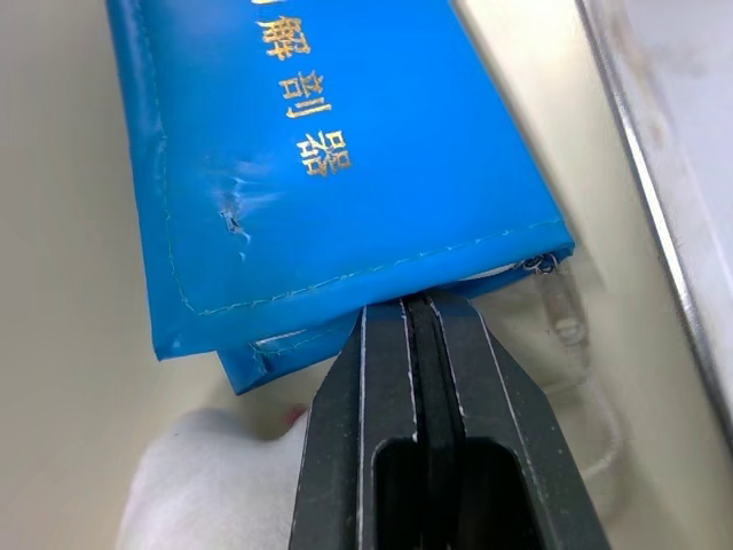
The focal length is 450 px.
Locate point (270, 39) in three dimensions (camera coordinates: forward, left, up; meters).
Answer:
(0.119, 0.025, 0.062)

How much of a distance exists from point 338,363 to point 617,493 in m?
0.07

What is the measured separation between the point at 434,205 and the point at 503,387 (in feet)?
0.16

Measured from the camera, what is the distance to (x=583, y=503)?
0.05 m

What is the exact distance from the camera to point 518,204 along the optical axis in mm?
101

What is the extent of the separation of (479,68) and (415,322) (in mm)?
77

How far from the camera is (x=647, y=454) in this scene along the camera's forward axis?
9.4cm

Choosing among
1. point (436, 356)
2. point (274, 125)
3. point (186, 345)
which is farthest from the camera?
point (274, 125)

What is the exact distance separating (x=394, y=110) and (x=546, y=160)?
0.04 m

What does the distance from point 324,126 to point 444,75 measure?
3.5 cm

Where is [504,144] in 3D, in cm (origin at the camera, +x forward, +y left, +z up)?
(10.8, -3.3, 3.1)

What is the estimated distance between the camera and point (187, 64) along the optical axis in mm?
116

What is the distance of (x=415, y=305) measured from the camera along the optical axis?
0.09 metres

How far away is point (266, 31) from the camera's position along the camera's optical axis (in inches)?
4.71

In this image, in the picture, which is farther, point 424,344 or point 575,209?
point 575,209

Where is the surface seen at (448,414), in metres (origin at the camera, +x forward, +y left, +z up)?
(0.060, -0.011, -0.019)

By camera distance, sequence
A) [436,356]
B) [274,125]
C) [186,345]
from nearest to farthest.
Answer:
[436,356], [186,345], [274,125]

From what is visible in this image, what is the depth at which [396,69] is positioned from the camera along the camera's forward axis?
11.4 cm

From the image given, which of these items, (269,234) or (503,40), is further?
(503,40)

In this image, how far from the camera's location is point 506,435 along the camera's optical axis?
5.6 cm

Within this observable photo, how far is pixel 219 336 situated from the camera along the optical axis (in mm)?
89

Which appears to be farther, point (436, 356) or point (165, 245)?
point (165, 245)

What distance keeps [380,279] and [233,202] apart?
39 mm
